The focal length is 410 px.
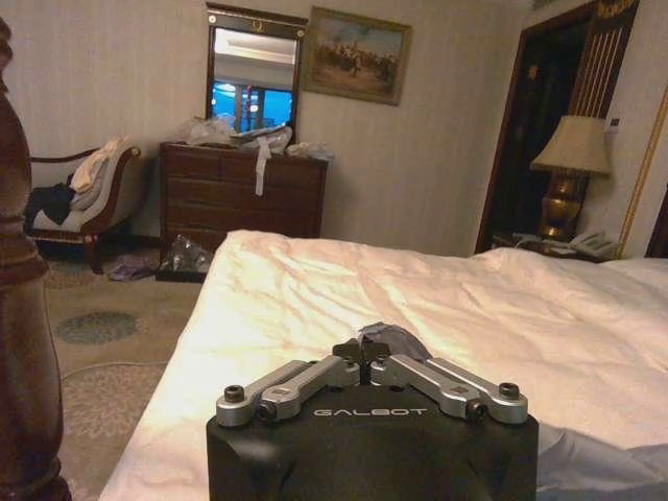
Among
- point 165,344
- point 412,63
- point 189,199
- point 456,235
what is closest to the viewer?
point 165,344

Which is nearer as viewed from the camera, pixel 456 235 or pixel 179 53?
pixel 179 53

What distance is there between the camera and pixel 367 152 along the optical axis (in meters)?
3.595

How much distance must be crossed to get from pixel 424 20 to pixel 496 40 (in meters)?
0.668

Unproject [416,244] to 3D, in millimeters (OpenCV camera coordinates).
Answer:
(766, -105, 3899)

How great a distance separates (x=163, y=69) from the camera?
10.357 ft

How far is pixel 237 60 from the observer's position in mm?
3178

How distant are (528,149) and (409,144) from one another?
3.389 feet

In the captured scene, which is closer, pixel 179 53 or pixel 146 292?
pixel 146 292

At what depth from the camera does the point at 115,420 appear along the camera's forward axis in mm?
1440

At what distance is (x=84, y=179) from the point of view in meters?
2.642

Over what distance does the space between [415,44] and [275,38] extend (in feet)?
3.822

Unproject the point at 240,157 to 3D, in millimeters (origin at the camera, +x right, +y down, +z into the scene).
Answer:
(-682, -706, 2938)

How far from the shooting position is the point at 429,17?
3.366m

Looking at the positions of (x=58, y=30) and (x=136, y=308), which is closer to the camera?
(x=136, y=308)

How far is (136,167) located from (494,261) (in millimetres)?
2339

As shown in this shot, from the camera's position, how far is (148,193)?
10.898ft

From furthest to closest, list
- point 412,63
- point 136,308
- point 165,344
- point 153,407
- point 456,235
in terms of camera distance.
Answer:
point 456,235
point 412,63
point 136,308
point 165,344
point 153,407

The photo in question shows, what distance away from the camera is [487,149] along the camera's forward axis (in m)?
3.759

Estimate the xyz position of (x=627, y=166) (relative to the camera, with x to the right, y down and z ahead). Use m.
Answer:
(1.685, -0.516, 2.354)

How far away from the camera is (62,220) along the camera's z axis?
2625mm

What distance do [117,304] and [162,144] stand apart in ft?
3.792

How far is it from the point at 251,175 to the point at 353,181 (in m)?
1.018
